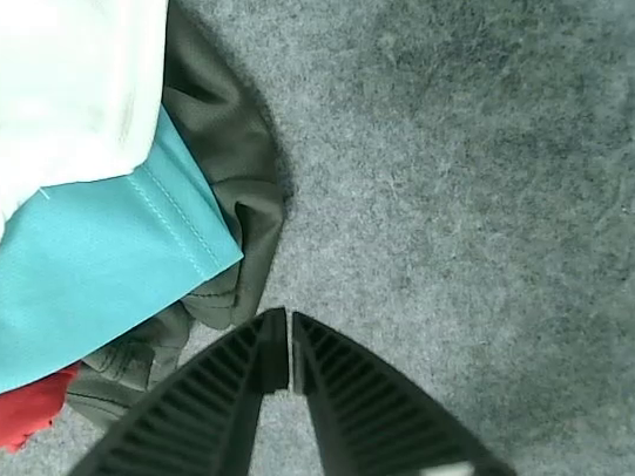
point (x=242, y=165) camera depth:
204 mm.
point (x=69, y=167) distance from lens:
168 mm.
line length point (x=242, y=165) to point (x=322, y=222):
47 mm.
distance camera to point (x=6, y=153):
159 mm.
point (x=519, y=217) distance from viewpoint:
228 mm.
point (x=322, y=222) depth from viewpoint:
233 mm.
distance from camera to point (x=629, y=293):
233 mm.
